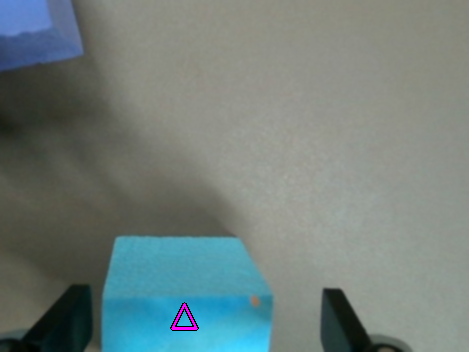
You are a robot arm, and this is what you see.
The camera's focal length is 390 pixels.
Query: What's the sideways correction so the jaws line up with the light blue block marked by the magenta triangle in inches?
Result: left by 0.2
